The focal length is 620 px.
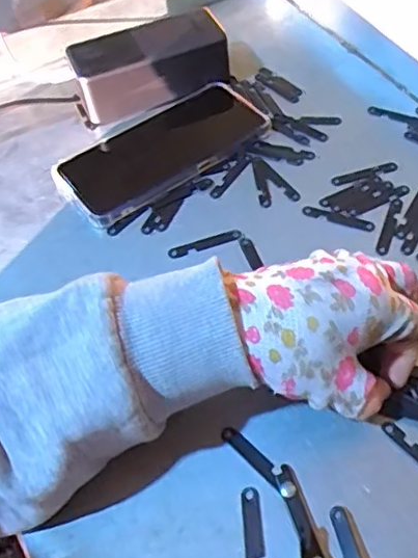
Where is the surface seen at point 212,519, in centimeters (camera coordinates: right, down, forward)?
(0.2, 12.3, 33.3)

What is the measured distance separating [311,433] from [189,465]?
7.0 cm

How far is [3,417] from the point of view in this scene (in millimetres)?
297

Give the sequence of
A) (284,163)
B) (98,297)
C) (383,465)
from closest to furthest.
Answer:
1. (98,297)
2. (383,465)
3. (284,163)

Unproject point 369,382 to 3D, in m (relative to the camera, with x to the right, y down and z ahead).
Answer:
(0.083, 0.054, 0.323)

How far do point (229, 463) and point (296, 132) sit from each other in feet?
0.883

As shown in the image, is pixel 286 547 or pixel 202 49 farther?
pixel 202 49

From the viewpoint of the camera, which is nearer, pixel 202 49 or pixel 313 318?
pixel 313 318

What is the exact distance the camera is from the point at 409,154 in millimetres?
465

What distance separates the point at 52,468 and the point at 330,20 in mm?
453

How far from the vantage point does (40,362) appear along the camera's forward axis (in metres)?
0.297

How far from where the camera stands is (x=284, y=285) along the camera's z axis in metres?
0.313

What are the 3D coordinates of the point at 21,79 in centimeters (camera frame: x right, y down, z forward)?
(-16.9, -18.0, 56.2)

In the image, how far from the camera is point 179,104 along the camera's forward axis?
533mm

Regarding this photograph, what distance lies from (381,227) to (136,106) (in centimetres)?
23.4

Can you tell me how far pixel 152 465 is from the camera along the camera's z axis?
0.371 meters

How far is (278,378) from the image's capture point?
307 millimetres

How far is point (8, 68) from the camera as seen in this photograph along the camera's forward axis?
1.830 ft

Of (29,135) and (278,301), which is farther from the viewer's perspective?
(29,135)

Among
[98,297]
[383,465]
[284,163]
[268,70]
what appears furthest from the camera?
[268,70]

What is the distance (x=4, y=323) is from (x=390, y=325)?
190mm

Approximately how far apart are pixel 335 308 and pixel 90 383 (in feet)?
0.396

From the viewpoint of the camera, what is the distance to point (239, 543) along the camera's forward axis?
32.5cm
